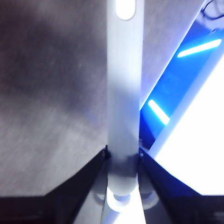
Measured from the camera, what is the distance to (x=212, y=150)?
0.219m

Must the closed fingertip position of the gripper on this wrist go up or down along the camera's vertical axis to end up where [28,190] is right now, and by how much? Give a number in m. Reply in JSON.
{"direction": "down", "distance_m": 0.049}

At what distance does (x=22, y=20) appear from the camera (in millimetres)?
173

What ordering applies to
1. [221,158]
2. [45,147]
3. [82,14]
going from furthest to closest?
1. [221,158]
2. [45,147]
3. [82,14]

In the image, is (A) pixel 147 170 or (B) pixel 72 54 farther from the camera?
(B) pixel 72 54

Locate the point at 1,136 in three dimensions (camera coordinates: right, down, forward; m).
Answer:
(-0.098, 0.022, 0.194)

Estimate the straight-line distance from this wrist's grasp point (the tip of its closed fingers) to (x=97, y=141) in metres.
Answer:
0.073

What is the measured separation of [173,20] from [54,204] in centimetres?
17.8

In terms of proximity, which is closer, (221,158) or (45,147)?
(45,147)

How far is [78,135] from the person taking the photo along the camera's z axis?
0.654 ft

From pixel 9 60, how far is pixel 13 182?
0.113 m

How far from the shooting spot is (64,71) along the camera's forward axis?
185mm

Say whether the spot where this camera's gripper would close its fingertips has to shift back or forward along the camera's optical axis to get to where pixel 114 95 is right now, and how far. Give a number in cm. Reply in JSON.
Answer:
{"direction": "back", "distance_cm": 2.6}

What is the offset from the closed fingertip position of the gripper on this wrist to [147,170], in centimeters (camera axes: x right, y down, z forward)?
(1.0, 0.0, -3.4)

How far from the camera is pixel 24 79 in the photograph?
0.602 feet

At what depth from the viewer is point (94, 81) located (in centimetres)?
18.9

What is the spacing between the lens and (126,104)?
10.6 centimetres

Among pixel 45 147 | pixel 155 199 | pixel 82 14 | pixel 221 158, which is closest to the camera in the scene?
pixel 155 199

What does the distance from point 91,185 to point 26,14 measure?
0.149 meters

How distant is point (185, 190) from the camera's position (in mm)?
81

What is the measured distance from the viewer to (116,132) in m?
0.111

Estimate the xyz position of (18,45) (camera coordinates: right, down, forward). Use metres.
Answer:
(-0.076, -0.054, 0.177)

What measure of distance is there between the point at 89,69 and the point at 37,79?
45 millimetres

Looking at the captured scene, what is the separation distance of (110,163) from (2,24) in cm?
14.1

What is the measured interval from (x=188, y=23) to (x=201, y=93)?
0.217 ft

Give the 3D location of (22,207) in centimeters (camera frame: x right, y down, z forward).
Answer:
(-2.3, 2.4, 5.5)
